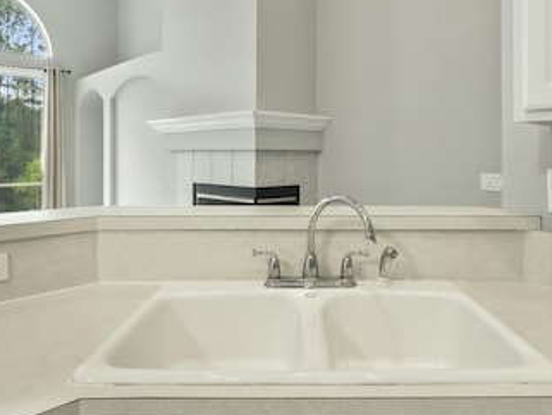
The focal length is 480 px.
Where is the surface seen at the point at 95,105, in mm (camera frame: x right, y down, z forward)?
(-2212, -1281, 5958)

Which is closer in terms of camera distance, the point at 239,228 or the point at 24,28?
the point at 239,228

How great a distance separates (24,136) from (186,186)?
123 inches

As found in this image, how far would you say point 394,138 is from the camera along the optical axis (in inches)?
109

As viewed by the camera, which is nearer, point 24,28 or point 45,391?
point 45,391

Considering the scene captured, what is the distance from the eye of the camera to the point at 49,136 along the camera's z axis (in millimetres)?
5687

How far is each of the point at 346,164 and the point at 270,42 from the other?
0.92 m

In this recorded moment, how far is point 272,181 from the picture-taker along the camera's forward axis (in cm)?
295

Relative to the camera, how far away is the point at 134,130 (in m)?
4.78

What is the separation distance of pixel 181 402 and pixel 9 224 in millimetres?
732

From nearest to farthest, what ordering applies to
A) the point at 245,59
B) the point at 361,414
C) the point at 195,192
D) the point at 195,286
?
the point at 361,414 < the point at 195,286 < the point at 245,59 < the point at 195,192

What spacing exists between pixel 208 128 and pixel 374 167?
113cm

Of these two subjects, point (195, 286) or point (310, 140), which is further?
point (310, 140)

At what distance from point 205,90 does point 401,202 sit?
5.29 feet

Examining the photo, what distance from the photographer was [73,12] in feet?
18.6

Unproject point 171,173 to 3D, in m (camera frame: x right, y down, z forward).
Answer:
(-0.91, -0.32, 4.26)

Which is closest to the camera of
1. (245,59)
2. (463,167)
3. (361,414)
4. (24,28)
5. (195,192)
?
(361,414)

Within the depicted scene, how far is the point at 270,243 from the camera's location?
1333 millimetres

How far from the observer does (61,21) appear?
560 cm

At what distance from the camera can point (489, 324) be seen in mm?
1009

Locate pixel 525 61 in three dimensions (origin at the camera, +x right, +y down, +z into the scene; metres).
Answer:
(0.58, -0.34, 1.04)

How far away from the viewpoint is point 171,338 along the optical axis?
1181 millimetres

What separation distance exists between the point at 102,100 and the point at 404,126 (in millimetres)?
4185
